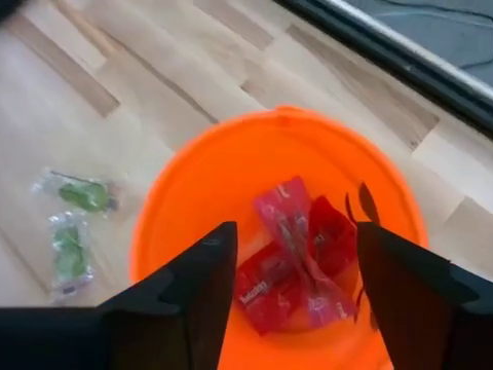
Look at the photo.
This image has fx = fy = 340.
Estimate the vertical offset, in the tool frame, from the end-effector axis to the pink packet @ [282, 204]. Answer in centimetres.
Move 4.6 cm down.
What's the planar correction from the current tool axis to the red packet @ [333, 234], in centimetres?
Move the gripper 3.4 cm right and 6.9 cm down.
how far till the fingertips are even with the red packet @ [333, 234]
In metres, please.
0.128 m.
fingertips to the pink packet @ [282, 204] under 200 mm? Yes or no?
yes
